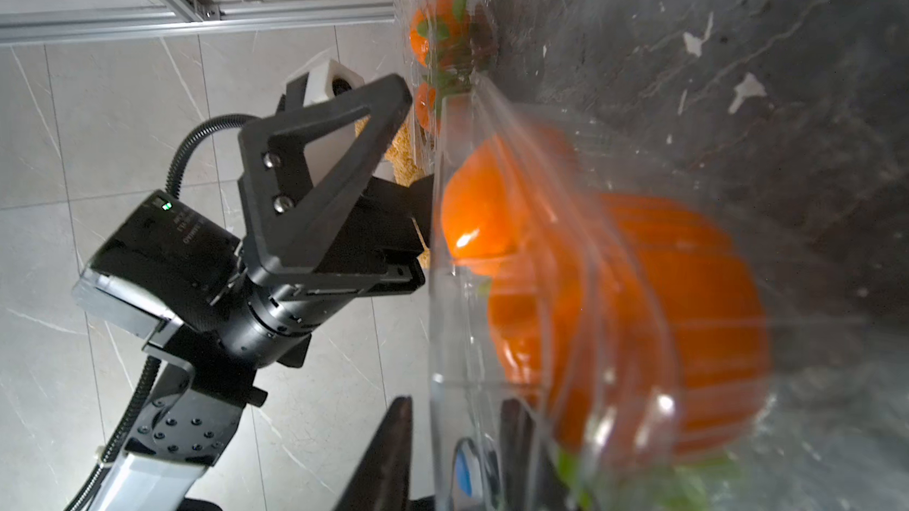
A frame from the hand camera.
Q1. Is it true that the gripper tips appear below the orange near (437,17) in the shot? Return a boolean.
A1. true

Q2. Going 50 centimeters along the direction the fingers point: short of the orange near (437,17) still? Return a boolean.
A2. false

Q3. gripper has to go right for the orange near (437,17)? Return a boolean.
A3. false

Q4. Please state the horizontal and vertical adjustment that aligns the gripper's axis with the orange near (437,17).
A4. 2.2 centimeters to the left, 8.4 centimeters up

